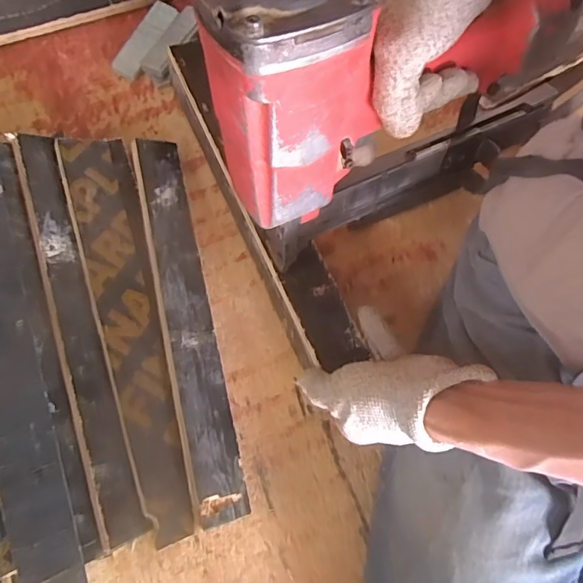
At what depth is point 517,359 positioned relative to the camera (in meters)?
0.380

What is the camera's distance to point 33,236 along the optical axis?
1.346 ft

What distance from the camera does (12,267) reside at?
39.8 centimetres

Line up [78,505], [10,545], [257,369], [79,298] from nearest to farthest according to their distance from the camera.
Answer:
[10,545] → [78,505] → [79,298] → [257,369]

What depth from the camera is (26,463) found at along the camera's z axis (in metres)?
0.343

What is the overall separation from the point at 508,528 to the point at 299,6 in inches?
15.05

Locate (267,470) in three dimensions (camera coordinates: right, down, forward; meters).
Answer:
(-0.023, 0.168, 0.455)

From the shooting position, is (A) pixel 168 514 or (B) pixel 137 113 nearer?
(A) pixel 168 514

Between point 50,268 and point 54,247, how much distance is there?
0.068 feet

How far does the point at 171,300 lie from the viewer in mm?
439

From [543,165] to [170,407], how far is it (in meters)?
0.360

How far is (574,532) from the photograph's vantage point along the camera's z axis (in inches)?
15.24

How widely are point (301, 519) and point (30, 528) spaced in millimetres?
227

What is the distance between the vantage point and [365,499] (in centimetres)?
45.9

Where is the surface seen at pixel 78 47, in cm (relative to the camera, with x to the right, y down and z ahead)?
(-24.4, -27.9, 52.9)

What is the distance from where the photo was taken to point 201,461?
1.326 ft

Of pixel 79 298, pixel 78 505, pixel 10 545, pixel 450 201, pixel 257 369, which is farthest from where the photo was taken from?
pixel 450 201

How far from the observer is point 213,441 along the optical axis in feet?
1.361

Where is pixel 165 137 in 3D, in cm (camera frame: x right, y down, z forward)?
(-13.9, -16.9, 51.6)

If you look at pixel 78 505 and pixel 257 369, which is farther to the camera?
pixel 257 369

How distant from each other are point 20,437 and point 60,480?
0.143ft

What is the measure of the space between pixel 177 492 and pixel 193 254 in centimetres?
21.5

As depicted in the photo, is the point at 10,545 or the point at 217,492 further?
the point at 217,492
